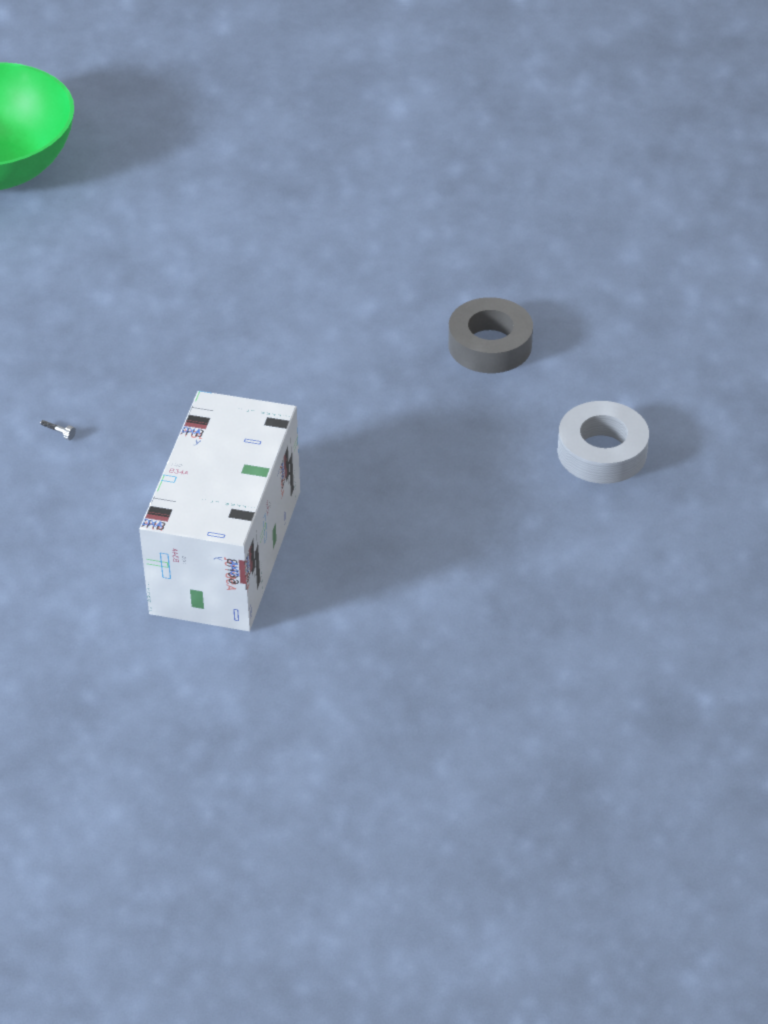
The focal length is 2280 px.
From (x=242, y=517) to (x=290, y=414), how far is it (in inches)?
3.71

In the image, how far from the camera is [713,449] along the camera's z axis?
1530 millimetres

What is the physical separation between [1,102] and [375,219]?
0.315 metres

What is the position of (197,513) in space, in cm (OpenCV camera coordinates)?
(-11.3, 0.1, 138.0)

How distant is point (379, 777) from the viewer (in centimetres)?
133.8

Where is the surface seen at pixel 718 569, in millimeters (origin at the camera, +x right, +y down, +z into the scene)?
(213, 37, 1453)

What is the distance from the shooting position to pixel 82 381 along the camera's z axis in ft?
5.181

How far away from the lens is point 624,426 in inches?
59.89

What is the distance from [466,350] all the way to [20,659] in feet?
1.270

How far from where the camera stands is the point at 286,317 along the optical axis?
63.99 inches

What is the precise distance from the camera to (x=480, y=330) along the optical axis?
1.613 metres

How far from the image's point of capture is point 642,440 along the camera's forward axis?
4.950 feet

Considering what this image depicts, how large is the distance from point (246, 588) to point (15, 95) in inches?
22.35

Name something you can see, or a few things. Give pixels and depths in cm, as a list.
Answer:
- box (221,510): 138.2 cm

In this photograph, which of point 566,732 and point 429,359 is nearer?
point 566,732

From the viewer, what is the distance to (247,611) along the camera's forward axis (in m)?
1.404

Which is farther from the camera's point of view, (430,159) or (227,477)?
(430,159)

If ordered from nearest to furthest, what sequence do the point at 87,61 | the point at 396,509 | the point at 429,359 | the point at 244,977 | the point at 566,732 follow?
the point at 244,977, the point at 566,732, the point at 396,509, the point at 429,359, the point at 87,61
